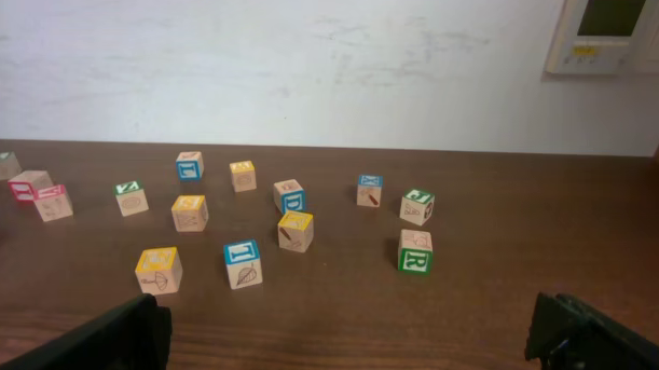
- Camera-to-spot at [54, 182] range?
- 504 mm.
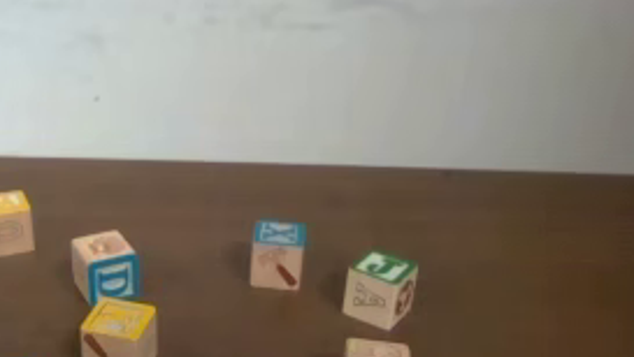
- Camera-to-spot at [542, 265] range?
- 526 mm.
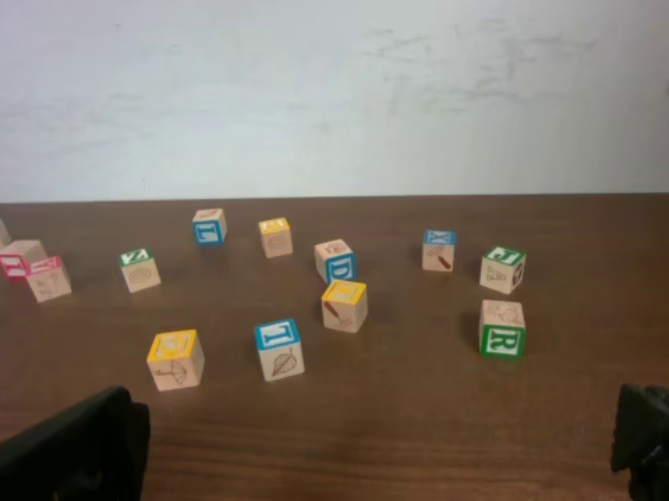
- Camera-to-spot at [468, 295] range?
- 417 mm.
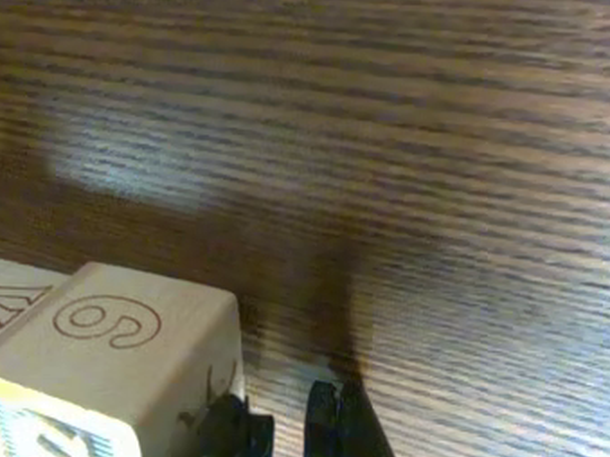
- Camera-to-spot at [116, 330] range?
- 87 mm.
